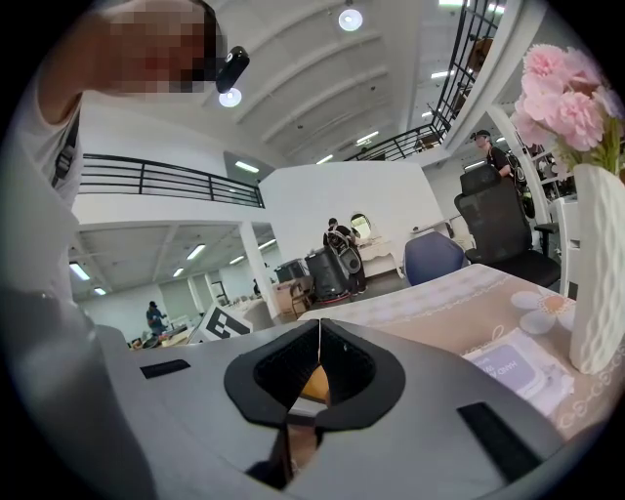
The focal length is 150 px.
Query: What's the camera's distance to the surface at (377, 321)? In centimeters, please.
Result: About 33 centimeters.
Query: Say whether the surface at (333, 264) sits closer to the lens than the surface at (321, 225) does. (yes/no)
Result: Yes.
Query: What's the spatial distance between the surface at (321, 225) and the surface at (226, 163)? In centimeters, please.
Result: About 398 centimeters.
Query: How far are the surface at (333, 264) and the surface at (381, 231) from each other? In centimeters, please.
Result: About 116 centimeters.
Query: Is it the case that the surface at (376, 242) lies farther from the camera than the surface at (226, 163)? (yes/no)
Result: No.
